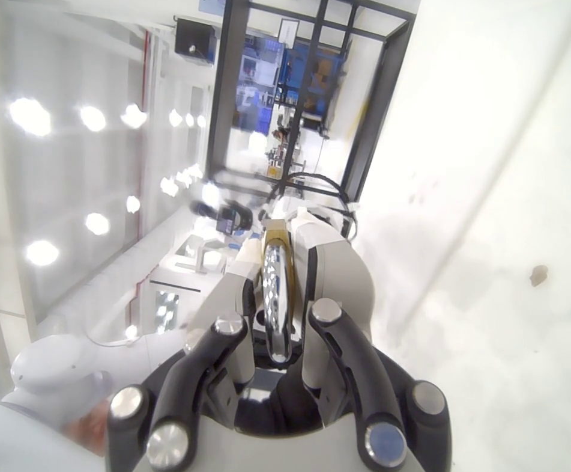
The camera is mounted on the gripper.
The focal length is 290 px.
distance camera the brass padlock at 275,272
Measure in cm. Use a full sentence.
The camera is separated from the brass padlock at 275,272 by 10.5 cm.
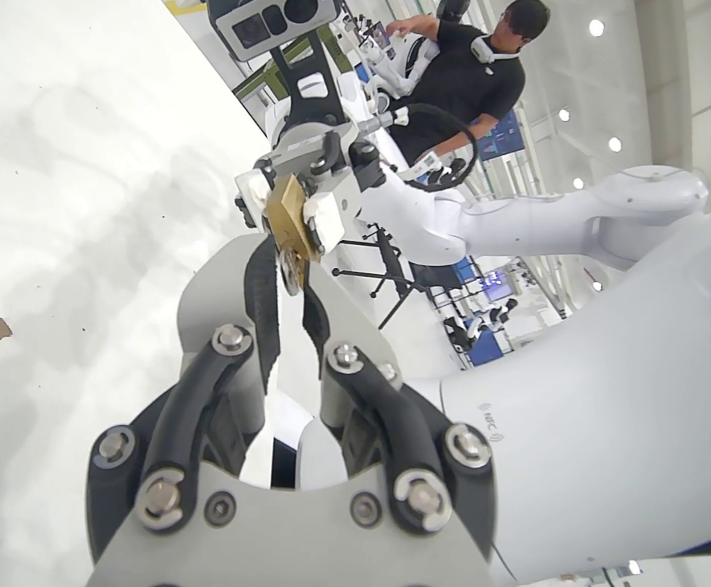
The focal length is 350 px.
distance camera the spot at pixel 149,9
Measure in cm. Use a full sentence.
The camera is separated from the spot at pixel 149,9 by 41.3 cm.
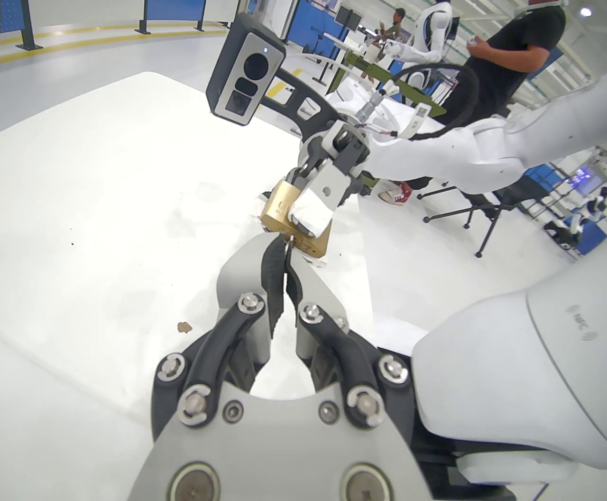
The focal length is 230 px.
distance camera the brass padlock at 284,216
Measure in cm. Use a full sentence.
The camera is separated from the brass padlock at 284,216 by 12.8 cm.
